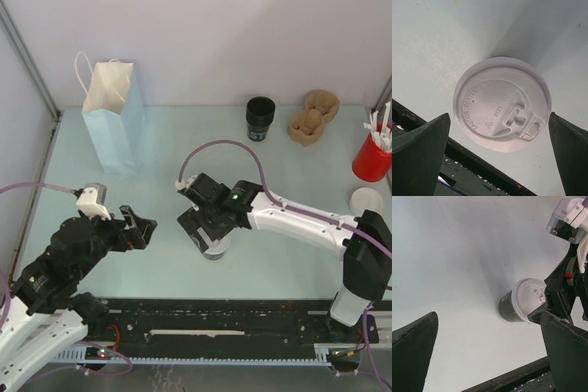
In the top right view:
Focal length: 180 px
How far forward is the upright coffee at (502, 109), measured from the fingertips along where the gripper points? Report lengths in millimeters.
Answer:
7
